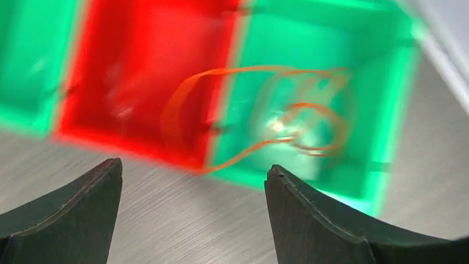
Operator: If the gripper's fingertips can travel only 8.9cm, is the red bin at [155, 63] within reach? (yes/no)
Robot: no
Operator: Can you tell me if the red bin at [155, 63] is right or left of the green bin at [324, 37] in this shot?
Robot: left
